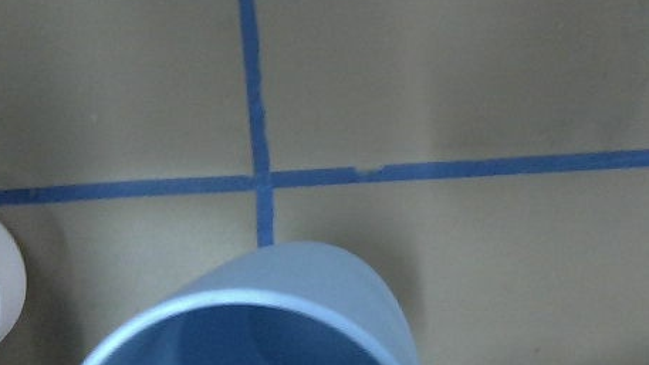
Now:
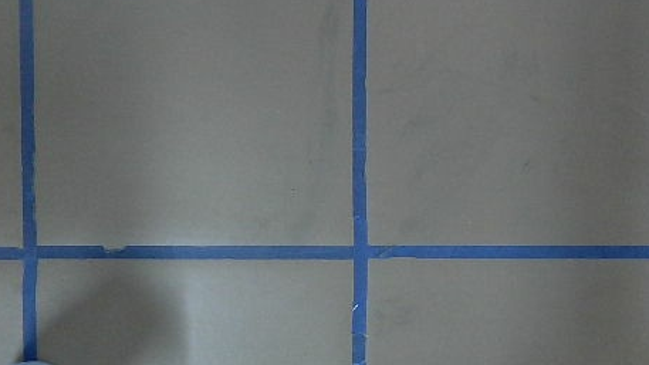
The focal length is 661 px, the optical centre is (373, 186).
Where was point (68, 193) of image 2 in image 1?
[308, 100]
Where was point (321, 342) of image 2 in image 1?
[648, 277]
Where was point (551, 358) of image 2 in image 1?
out of view
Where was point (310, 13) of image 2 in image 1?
out of view
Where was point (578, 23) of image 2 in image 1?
out of view
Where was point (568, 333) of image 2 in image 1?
out of view
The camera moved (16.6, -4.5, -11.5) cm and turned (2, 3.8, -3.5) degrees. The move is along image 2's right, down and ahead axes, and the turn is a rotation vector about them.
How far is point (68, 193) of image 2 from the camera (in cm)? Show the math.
Same point in image 1: (308, 100)
Lens distortion: small
Corrected for the turn = (308, 100) rotated by (-2, -3.8, 3.5) degrees = (268, 118)
Disparity in x = 268 - 68 = 200 px
Pixels from centre = 268 - 373 = -105 px
Depth = (focal length × move right - pixels from centre × move ahead) / disparity = (661 × 16.6 - (-105) × (-11.5)) / 200 = (10972.6 - 1207.5) / 200 = 9765.1 / 200 = 48.8 cm
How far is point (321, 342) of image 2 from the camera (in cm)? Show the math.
Same point in image 1: (648, 277)
Lens distortion: small
Corrected for the turn = (648, 277) rotated by (-2, -3.8, 3.5) degrees = (593, 313)
Disparity in x = 593 - 321 = 272 px
Pixels from centre = 593 - 373 = 220 px
Depth = (focal length × move right - pixels from centre × move ahead) / disparity = (661 × 16.6 - 220 × (-11.5)) / 272 = (10972.6 - (-2530)) / 272 = 13502.6 / 272 = 49.6 cm
